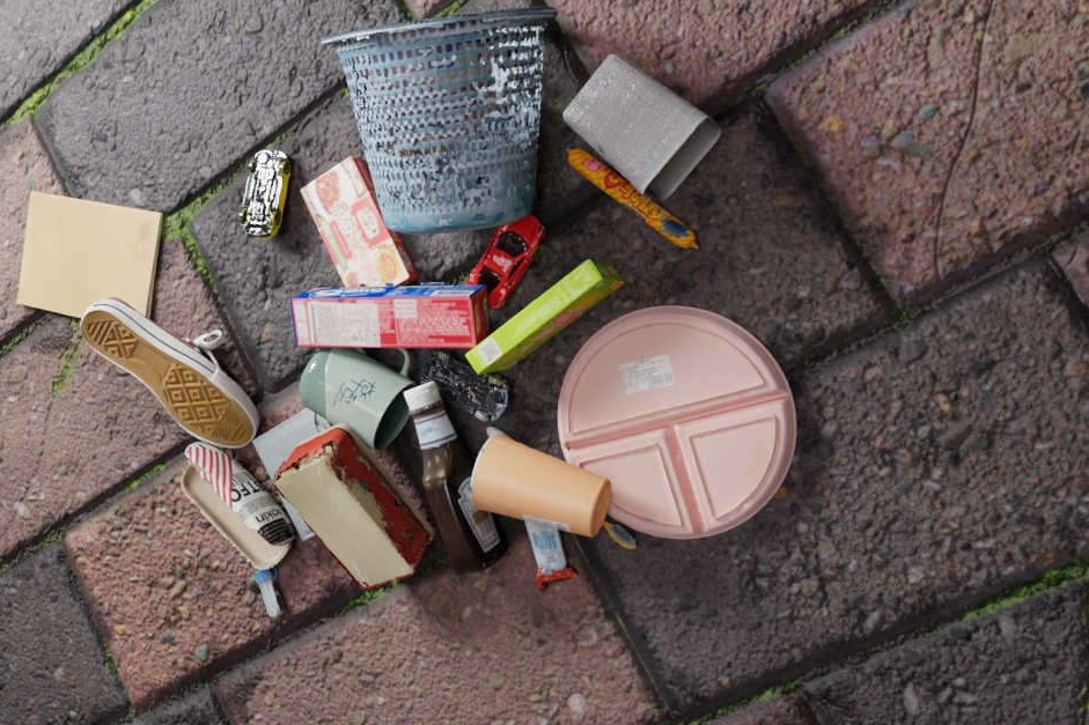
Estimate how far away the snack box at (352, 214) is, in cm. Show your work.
Edges: (338, 163), (397, 285)
Real size parallel to the image plane ≈ 14.9 cm
Size in pixels = √((397 − 338)² + (285 − 163)²) = 136 px
Focal length ≈ 1060 px
Depth = focal length × real size ÷ size in pixels = 1060 × 14.9 ÷ 136 = 116.1 cm
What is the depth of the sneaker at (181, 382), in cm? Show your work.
Edges: (98, 300), (254, 438)
Real size parallel to the image plane ≈ 24.3 cm
Size in pixels = √((254 − 98)² + (438 − 300)²) = 208 px
Depth = focal length × real size ÷ size in pixels = 1060 × 24.3 ÷ 208 = 123.8 cm
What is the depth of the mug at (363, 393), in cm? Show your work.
Edges: (299, 384), (414, 384)
Real size parallel to the image plane ≈ 12.4 cm
Size in pixels = 414 − 299 = 115 px
Depth = focal length × real size ÷ size in pixels = 1060 × 12.4 ÷ 115 = 114.3 cm
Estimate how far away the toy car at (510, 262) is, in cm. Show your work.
Edges: (538, 219), (486, 306)
Real size parallel to the image plane ≈ 10.5 cm
Size in pixels = √((538 − 486)² + (306 − 219)²) = 101 px
Depth = focal length × real size ÷ size in pixels = 1060 × 10.5 ÷ 101 = 110.2 cm
